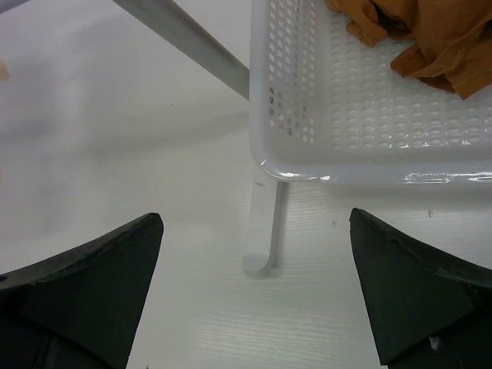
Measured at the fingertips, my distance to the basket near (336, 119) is 23.9 cm.
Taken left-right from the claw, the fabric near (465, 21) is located 16.4 cm right.
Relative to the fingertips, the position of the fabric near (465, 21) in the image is higher.
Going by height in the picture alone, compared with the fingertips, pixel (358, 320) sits lower.
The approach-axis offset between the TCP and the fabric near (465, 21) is 17.6 cm.
